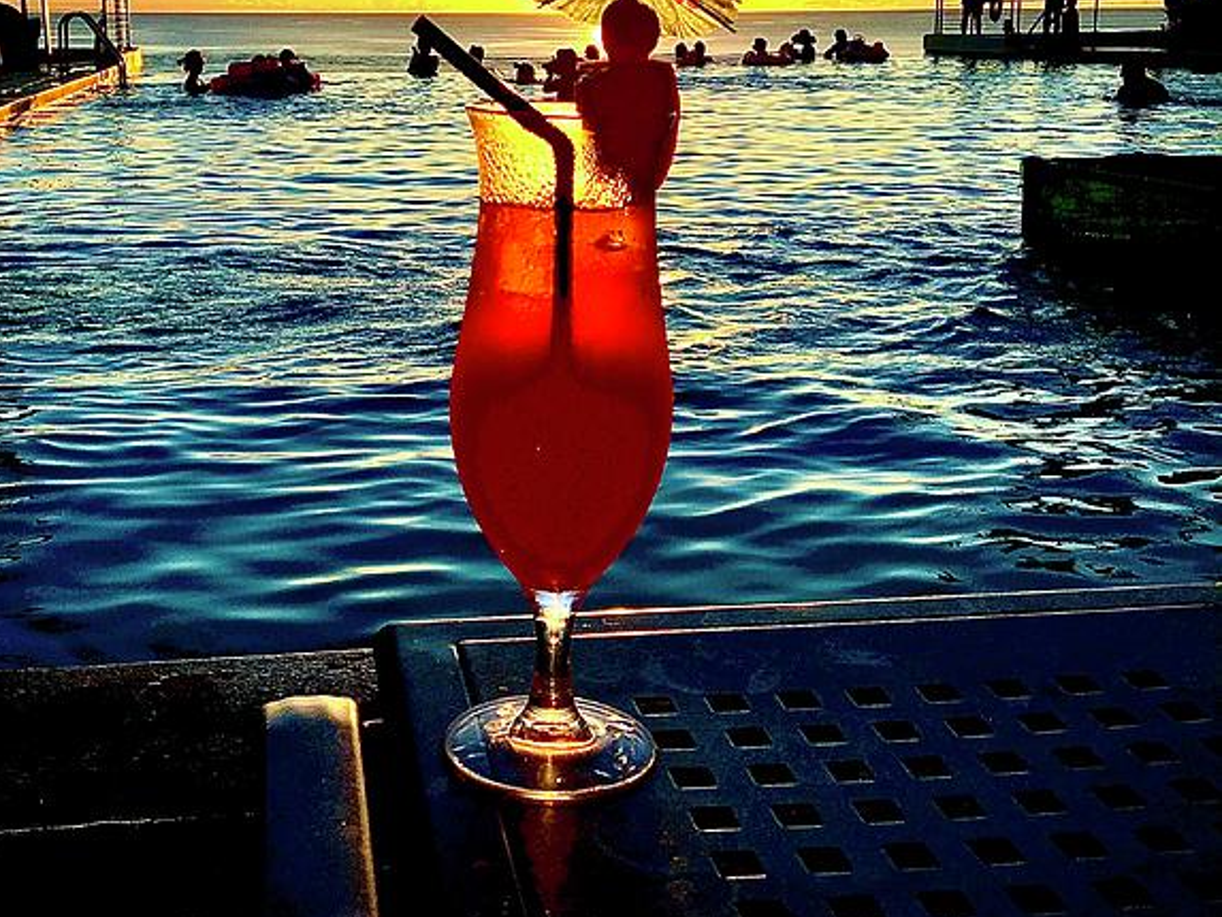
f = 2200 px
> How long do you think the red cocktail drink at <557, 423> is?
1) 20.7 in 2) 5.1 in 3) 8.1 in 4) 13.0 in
3
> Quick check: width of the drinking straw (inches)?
0.3 in
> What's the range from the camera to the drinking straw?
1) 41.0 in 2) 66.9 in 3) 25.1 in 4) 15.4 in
3
